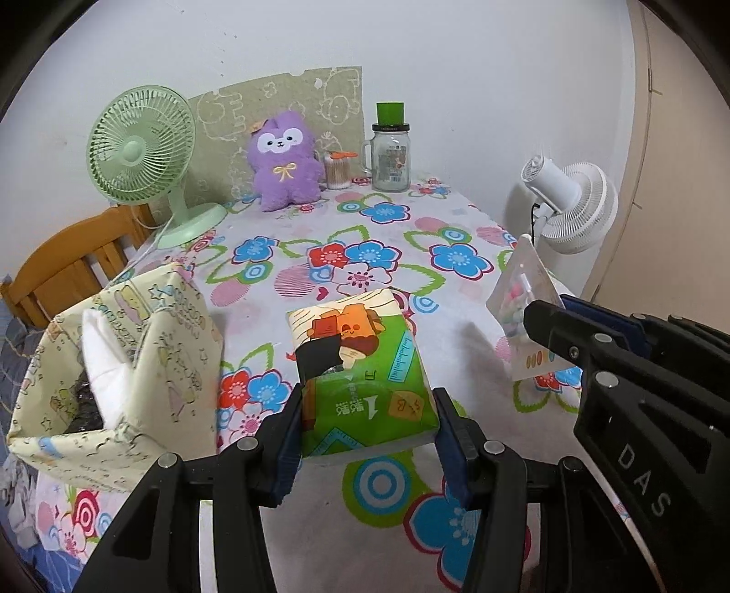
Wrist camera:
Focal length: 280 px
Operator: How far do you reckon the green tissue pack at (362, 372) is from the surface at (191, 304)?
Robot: 16.3 centimetres
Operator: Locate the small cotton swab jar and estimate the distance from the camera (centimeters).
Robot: (337, 171), 52.2 centimetres
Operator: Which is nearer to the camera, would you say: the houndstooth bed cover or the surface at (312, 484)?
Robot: I can't find the houndstooth bed cover in this picture.
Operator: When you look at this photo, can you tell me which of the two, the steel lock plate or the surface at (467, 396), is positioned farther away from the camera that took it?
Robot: I can't tell, because I don't see any steel lock plate.
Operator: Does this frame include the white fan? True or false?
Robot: true
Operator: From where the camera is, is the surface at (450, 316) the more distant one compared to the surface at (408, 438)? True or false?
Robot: true
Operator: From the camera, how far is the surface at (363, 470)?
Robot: 16.7 centimetres
